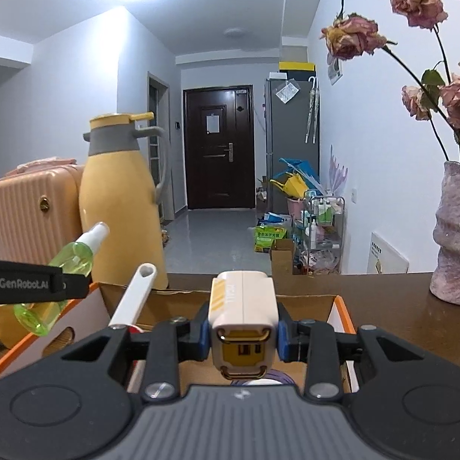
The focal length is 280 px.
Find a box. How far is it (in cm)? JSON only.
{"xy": [283, 248], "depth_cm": 213.0}
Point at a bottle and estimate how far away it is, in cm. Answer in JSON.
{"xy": [38, 318], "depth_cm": 14.6}
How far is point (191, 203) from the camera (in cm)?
479.3
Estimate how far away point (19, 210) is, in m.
0.395
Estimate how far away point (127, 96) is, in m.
2.511
